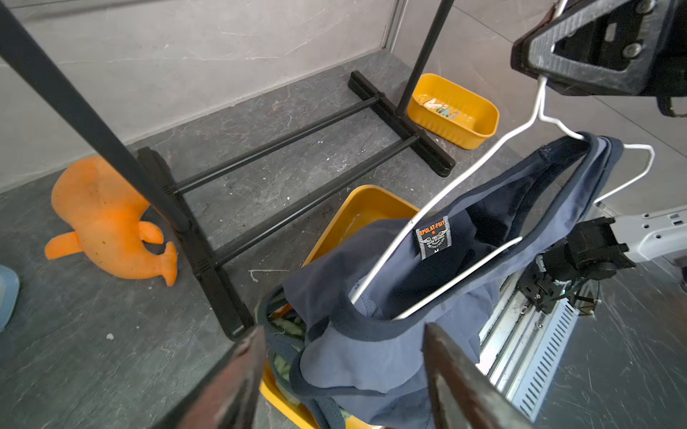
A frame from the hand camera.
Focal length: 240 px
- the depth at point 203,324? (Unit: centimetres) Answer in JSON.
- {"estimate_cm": 37.0}
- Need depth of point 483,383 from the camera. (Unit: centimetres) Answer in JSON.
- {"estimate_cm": 6.9}
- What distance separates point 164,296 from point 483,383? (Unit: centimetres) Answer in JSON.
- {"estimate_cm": 45.7}
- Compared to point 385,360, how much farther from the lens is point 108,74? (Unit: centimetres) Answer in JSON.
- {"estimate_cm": 24.1}
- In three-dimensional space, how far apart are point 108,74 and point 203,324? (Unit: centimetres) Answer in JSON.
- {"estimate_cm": 44.7}
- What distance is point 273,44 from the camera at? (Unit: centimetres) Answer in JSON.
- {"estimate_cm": 59.9}
